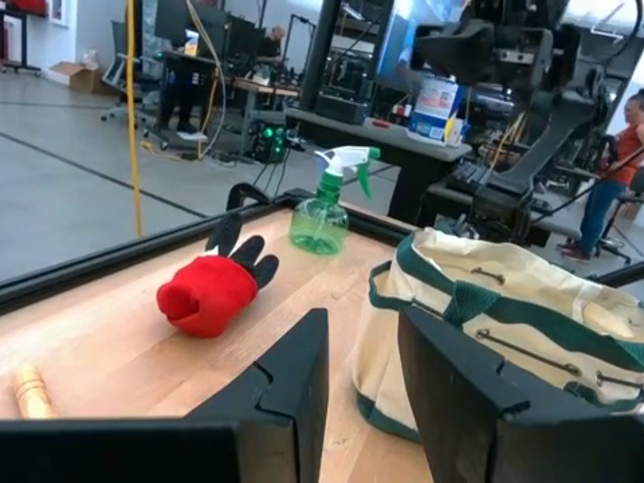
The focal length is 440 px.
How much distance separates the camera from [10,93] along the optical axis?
5054mm

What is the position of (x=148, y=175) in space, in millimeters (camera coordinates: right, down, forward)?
(-1489, -568, 3706)

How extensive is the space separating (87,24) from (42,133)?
7.619ft

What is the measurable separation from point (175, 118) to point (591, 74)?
474.6 cm

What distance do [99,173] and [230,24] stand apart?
216.1 centimetres

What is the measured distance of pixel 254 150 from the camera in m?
4.94

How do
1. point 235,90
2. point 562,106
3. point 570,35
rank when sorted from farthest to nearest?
point 235,90 → point 562,106 → point 570,35

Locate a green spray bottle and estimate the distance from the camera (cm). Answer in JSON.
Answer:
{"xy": [326, 201], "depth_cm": 64.2}

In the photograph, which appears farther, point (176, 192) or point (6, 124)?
point (6, 124)

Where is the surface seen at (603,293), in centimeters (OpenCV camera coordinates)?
(20.8, 3.8, 32.0)

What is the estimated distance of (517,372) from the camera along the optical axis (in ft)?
0.23

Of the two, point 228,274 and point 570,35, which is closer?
point 228,274

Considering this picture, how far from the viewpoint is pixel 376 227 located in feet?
2.61

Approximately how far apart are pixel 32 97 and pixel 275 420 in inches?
252.01

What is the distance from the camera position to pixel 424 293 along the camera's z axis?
0.945 ft

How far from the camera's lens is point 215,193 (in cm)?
370.2

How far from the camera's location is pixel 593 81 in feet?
2.31

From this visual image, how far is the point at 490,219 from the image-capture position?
73.6 cm
